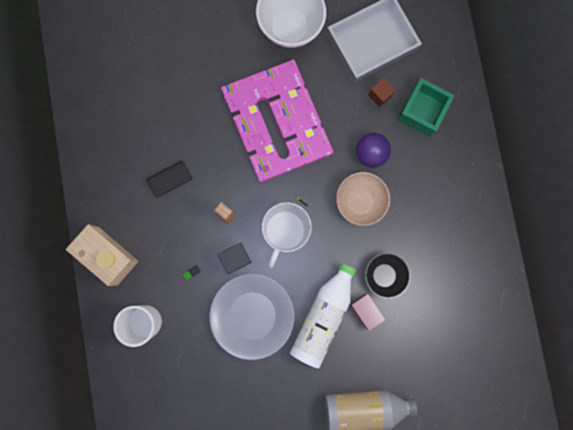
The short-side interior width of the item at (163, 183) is 4 cm.
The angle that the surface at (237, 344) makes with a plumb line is 61°.
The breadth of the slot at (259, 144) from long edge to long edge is 2 cm.
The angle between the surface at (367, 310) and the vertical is 90°.
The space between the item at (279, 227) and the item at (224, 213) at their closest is 6 cm.
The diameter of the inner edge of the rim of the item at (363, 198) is 10 cm.
